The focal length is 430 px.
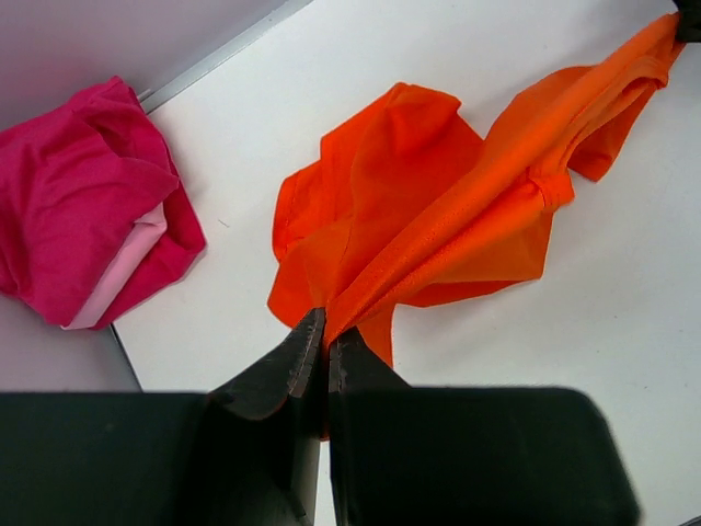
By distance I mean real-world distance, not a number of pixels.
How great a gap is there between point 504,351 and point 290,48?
0.441 meters

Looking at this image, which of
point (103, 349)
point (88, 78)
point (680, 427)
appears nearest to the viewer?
point (680, 427)

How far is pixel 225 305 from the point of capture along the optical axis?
1.700 ft

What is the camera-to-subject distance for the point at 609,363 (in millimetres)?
430

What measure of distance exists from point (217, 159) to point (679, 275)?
1.737 feet

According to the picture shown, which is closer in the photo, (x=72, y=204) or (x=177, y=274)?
(x=72, y=204)

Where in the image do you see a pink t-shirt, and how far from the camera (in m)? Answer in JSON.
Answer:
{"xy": [77, 197], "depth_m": 0.440}

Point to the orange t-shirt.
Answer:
[438, 208]

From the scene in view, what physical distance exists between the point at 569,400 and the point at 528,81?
0.523m

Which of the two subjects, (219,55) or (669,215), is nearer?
(669,215)

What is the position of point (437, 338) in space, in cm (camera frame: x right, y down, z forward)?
(9.9, 7.4, 46.6)

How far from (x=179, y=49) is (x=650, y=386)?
0.657 m

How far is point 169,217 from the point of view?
515mm

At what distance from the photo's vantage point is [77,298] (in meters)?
0.465

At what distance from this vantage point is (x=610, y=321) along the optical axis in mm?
433

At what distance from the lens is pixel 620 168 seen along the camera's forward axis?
1.460ft

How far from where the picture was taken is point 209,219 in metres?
0.532

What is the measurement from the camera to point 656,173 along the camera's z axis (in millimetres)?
437

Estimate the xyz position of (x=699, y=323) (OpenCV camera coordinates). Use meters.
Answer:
(0.349, 0.053, 0.418)
